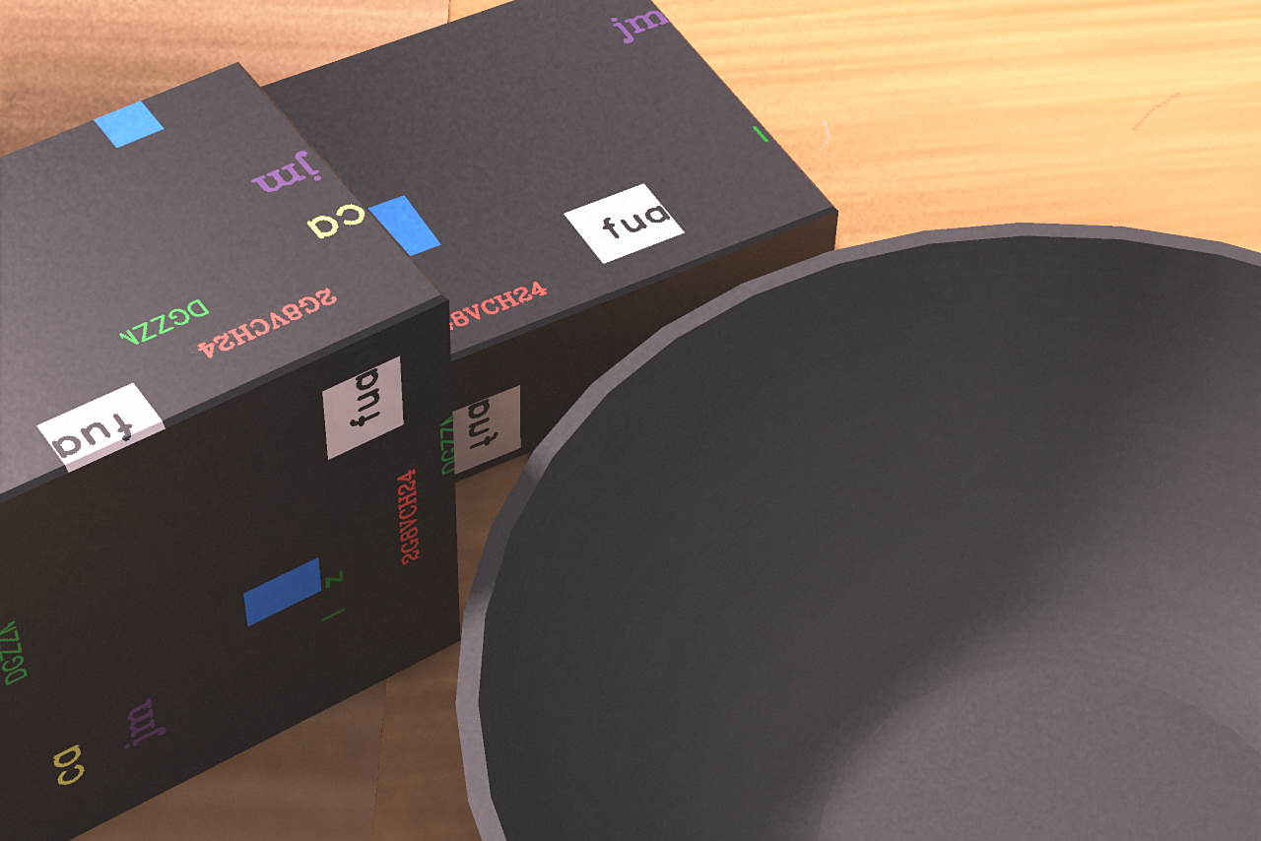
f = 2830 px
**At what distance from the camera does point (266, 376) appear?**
It's roughly 14.9 in from the lens.

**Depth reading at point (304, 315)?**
About 15.2 in from the camera.

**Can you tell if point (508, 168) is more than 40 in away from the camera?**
No

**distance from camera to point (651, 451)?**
Looks like 16.7 in.

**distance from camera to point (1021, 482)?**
Around 17.8 in.

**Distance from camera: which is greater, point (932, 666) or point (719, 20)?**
Probably point (719, 20).

